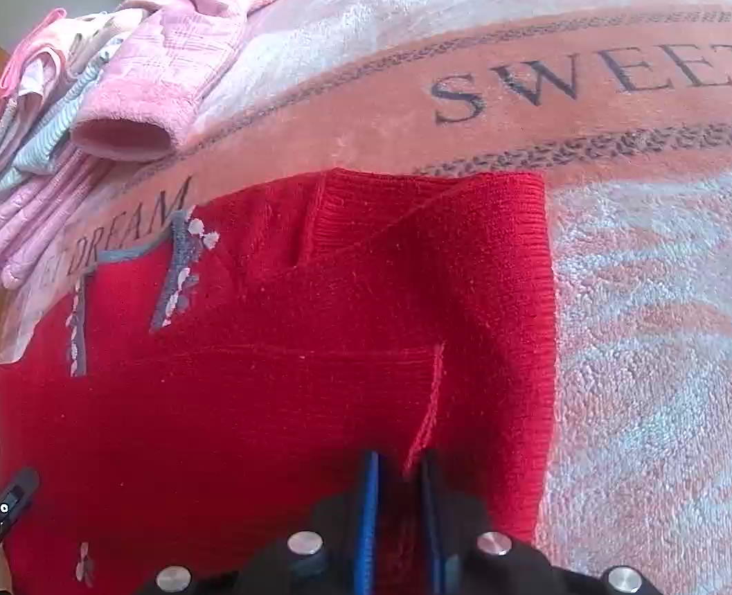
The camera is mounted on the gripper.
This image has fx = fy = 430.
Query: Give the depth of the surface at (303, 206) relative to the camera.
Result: Maybe 7.3 inches.
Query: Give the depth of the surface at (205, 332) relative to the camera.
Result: Maybe 7.1 inches.
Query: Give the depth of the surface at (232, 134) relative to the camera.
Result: Maybe 11.0 inches.
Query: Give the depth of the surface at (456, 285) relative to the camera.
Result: Maybe 4.9 inches.
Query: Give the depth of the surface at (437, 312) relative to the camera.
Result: Maybe 5.0 inches.
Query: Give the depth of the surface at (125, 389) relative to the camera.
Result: Maybe 7.5 inches.
